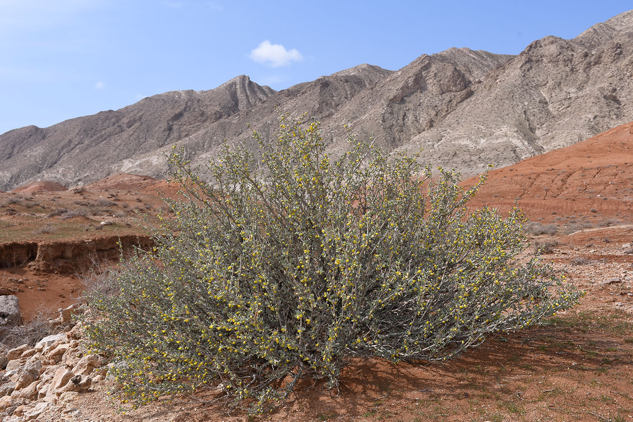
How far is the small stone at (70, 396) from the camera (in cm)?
461.7
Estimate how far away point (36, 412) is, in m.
4.54
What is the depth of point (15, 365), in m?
6.30
